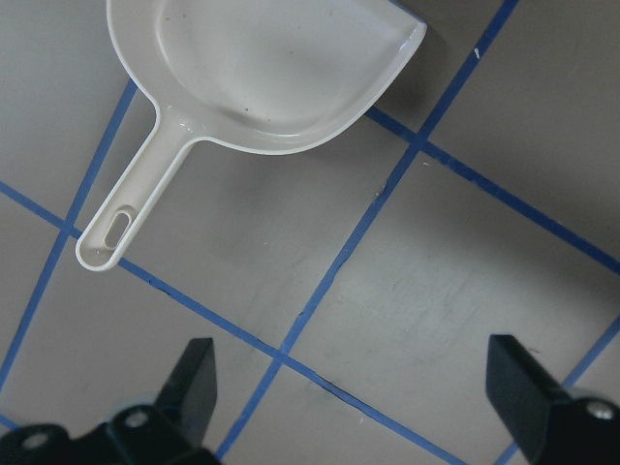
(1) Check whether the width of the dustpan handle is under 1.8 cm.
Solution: No.
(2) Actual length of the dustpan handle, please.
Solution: 12.8 cm.
